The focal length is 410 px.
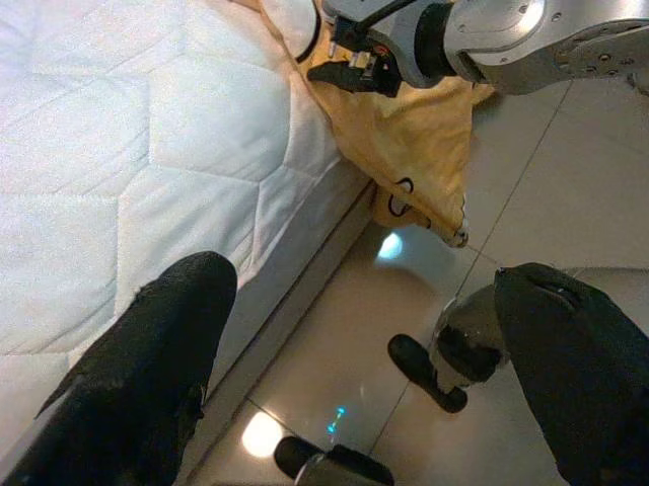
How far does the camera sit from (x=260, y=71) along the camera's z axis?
373mm

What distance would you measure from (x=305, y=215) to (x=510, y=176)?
30.17 inches

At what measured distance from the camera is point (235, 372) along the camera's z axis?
57.8 cm

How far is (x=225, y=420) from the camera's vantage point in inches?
26.63

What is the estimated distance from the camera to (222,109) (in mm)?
351

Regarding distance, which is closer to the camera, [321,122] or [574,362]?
[574,362]

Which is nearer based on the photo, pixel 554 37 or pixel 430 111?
pixel 554 37

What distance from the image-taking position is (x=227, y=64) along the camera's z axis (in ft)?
1.196

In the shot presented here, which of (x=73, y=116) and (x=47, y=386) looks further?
(x=73, y=116)

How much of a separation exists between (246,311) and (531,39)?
0.374 metres

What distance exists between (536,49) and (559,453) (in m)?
0.228

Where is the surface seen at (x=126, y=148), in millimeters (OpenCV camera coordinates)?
(-156, -78, 320)

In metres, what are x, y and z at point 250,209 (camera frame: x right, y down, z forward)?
(-0.066, -0.034, 0.364)

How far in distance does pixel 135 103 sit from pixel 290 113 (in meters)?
0.133

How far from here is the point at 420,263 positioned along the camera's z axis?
0.930 metres

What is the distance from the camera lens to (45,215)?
0.291 m

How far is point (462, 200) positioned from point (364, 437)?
1.576 feet

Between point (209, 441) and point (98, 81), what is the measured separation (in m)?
0.552

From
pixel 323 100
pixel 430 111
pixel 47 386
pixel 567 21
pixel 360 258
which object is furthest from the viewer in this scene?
pixel 360 258

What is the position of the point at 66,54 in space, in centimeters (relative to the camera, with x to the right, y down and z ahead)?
(-21.8, -16.4, 34.4)

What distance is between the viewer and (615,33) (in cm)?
20.7

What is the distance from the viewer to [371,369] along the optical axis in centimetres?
83.5

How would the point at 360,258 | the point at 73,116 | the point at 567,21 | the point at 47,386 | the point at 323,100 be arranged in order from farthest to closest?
the point at 360,258
the point at 323,100
the point at 73,116
the point at 47,386
the point at 567,21
